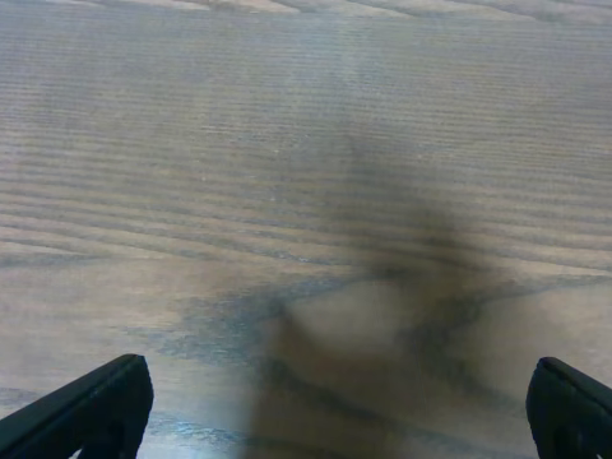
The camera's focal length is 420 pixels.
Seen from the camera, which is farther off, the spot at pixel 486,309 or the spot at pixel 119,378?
The spot at pixel 486,309
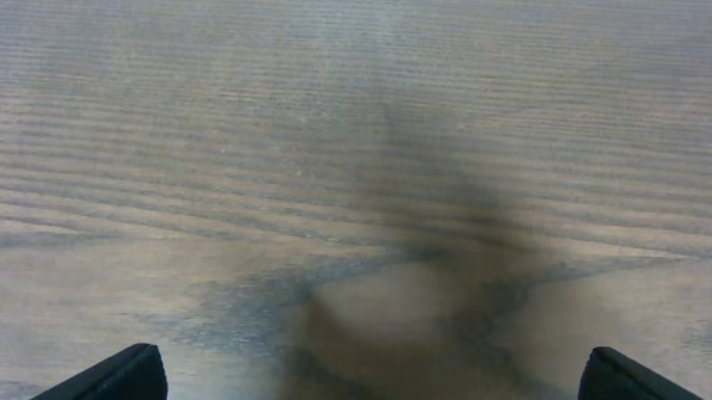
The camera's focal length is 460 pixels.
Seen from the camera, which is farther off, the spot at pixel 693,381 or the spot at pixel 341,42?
The spot at pixel 341,42
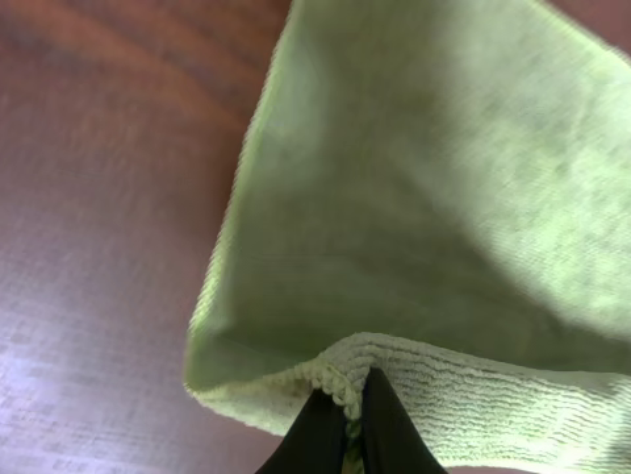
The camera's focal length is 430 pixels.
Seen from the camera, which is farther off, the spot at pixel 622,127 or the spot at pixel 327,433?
The spot at pixel 622,127
